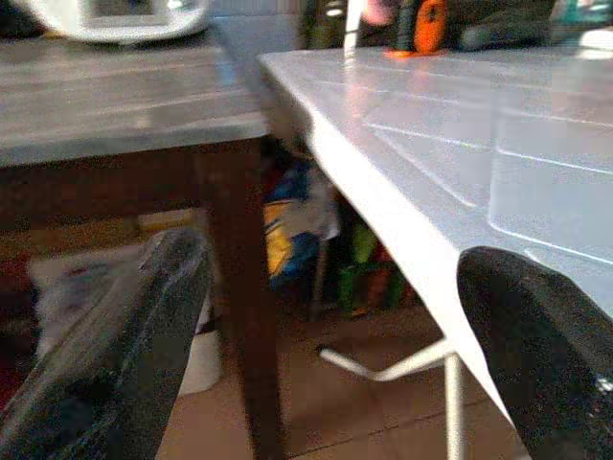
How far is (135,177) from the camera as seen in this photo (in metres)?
0.34

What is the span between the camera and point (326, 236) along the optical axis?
2.563ft

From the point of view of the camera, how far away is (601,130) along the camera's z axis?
302 millimetres

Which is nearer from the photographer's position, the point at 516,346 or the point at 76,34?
the point at 516,346

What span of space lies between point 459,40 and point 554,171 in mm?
420

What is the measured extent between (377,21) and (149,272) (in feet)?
2.10

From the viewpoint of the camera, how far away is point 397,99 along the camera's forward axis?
38.2 cm

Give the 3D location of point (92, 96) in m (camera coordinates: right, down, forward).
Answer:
(-0.228, -0.139, 0.397)

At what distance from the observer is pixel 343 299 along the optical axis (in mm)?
963

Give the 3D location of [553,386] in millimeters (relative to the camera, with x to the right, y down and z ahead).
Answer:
(42, 27, 66)

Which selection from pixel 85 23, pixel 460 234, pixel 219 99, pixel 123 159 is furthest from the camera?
pixel 85 23

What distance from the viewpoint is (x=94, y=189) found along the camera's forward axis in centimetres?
33.4

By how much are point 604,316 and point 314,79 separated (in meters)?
0.45

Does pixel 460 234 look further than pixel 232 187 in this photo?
No

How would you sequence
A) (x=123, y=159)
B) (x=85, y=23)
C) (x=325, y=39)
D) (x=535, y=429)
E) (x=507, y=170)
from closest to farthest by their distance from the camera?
(x=535, y=429), (x=507, y=170), (x=123, y=159), (x=85, y=23), (x=325, y=39)

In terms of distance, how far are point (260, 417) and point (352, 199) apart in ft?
1.65

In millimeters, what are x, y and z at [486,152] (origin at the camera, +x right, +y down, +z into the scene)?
(124, -54, 269)

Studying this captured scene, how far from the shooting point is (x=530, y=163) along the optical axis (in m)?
0.25

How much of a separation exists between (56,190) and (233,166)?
0.494 feet

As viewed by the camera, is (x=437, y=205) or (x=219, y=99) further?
(x=219, y=99)

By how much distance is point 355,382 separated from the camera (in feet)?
2.95

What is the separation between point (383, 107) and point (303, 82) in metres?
0.13

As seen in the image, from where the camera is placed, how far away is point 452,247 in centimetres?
18.2
